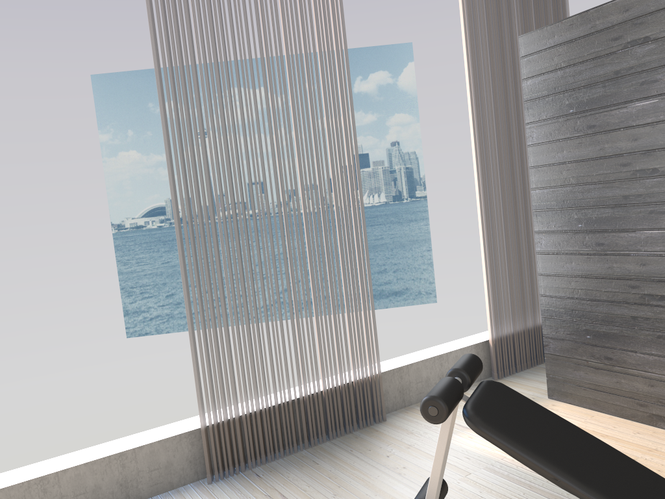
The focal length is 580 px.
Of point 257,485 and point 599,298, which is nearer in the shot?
point 257,485

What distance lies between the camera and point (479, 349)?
3.92 m

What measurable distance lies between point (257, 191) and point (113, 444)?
1.42m

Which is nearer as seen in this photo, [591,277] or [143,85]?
[591,277]

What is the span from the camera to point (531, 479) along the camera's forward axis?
2.55 meters

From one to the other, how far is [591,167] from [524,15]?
155 centimetres

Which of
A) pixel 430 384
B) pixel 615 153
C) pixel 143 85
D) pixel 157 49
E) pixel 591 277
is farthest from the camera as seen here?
pixel 143 85

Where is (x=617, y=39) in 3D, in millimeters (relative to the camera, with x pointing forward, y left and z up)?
(2830, -1399, 1029)

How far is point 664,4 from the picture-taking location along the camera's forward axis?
103 inches

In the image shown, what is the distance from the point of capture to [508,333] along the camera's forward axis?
398cm

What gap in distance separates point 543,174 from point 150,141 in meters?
31.2

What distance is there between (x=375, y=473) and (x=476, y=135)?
2234 millimetres

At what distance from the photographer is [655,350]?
2.87 meters

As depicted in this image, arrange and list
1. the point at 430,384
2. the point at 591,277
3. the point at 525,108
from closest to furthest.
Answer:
the point at 591,277 → the point at 525,108 → the point at 430,384

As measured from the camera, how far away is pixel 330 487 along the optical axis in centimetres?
267

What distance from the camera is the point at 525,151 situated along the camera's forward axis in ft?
13.2

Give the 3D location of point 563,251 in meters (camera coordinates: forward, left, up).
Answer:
(3.25, -1.30, -0.01)

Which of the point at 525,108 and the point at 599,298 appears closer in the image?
the point at 599,298

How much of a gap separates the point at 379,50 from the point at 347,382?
31038 mm

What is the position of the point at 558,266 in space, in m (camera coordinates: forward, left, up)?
(3.29, -1.29, -0.10)

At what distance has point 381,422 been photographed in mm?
3381

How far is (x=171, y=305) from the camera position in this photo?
3258 centimetres

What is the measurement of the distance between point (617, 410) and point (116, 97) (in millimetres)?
32827
